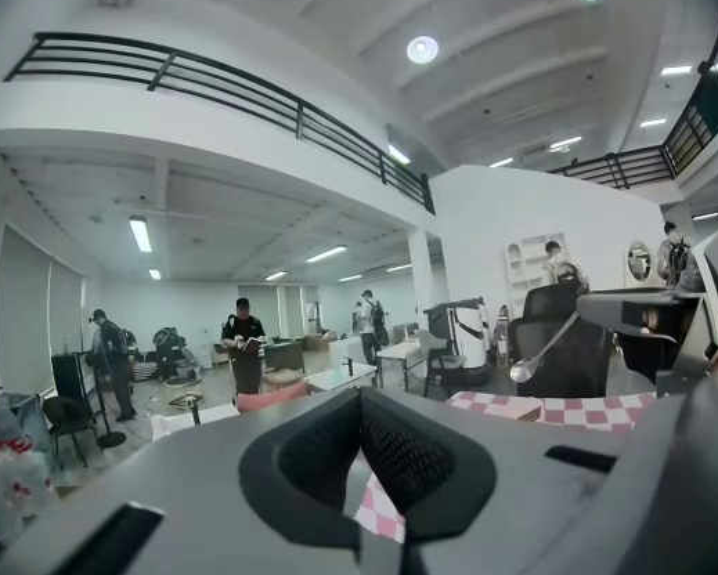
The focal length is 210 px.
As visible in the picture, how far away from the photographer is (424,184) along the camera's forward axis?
4.43 meters

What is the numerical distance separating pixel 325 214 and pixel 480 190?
122.75 inches

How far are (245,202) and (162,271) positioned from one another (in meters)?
3.77

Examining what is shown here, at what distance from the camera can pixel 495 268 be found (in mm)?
3418

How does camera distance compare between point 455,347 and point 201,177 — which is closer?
point 201,177

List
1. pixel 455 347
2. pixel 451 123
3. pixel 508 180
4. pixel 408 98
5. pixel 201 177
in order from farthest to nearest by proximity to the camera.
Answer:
pixel 451 123
pixel 408 98
pixel 508 180
pixel 455 347
pixel 201 177

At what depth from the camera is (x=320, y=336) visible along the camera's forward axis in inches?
302.52

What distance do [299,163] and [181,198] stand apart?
1611 mm

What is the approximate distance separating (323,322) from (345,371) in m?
6.08

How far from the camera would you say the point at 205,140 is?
45.82 inches

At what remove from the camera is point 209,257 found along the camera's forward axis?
13.618 feet

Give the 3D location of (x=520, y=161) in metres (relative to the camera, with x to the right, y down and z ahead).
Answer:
(6.288, -4.891, 6.204)

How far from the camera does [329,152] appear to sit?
2.44 meters

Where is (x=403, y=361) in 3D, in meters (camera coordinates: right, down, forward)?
(0.588, 0.988, 2.687)

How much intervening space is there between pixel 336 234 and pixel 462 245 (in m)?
2.51

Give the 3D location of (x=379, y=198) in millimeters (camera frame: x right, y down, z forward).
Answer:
(281, -1208, 2700)

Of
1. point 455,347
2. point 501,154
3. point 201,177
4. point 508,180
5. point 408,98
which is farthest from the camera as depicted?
point 501,154

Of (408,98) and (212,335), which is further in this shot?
(212,335)

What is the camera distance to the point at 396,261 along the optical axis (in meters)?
7.04

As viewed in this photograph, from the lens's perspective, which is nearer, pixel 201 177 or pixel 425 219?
pixel 201 177

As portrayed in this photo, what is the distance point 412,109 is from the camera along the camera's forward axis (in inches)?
184.07

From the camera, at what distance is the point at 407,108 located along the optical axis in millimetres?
4378

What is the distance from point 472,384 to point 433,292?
5.329 feet
